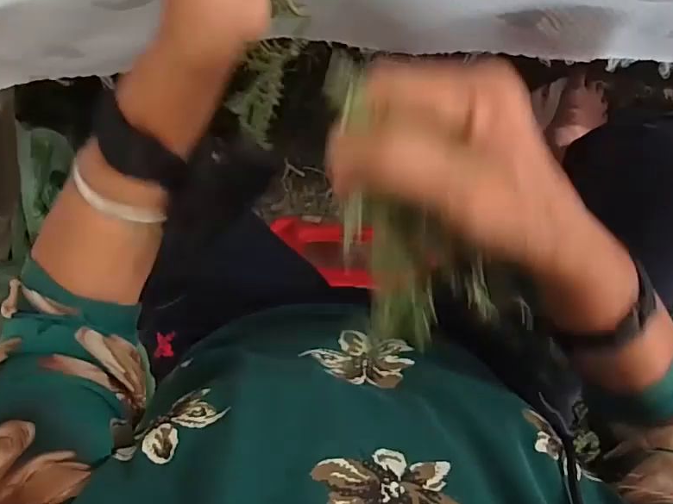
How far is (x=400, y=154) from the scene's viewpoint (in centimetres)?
18.2

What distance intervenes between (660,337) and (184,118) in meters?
0.291

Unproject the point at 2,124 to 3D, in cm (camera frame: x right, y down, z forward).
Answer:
(-80.7, -30.8, 106.9)

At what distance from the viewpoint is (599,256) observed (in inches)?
8.71

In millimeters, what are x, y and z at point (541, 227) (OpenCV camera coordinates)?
(81, -10, 198)

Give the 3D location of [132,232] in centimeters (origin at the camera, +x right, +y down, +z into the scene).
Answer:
(-11.8, -1.1, 29.0)

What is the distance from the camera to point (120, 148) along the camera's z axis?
0.846ft

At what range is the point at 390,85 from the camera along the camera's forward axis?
0.187 m

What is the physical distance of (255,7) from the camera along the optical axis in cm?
23.9

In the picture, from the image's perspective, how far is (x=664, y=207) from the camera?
1.153ft

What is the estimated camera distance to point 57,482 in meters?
0.193

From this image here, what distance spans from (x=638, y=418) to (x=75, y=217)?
0.369 meters

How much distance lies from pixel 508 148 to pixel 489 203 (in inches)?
0.84

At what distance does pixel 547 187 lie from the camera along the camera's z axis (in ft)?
0.641

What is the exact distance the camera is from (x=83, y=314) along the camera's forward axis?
0.285m
